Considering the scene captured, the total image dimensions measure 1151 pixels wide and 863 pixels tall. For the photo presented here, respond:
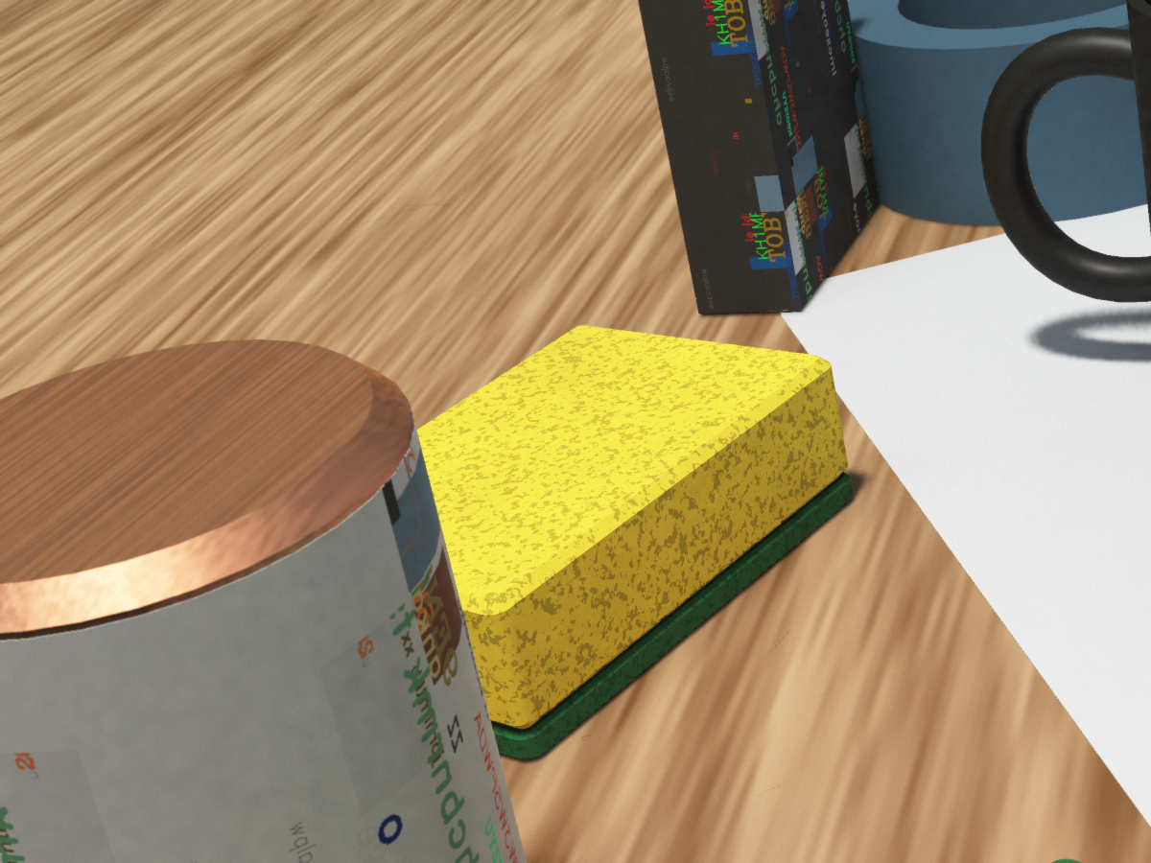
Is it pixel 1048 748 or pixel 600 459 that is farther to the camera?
pixel 600 459

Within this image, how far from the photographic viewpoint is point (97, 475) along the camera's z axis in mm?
279

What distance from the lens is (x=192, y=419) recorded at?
28.9 cm

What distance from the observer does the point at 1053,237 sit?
49.5 cm

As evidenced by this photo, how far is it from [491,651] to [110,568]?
0.150 meters

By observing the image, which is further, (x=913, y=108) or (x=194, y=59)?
(x=194, y=59)

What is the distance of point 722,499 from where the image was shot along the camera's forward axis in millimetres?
438

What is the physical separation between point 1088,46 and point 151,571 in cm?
28.0

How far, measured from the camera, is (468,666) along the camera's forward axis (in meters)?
0.295

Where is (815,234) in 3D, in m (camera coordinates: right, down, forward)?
(0.061, -0.050, 0.578)

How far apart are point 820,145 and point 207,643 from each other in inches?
13.94

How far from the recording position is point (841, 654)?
419 millimetres

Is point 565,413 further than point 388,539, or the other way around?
point 565,413

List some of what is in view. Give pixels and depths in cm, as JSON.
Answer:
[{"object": "sponge", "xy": [622, 507], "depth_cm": 41.8}]

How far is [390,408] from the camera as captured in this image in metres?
0.284

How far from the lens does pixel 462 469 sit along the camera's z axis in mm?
446

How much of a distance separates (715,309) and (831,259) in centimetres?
3.5

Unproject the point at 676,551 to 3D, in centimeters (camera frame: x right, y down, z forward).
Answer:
(1.9, 2.3, 42.9)
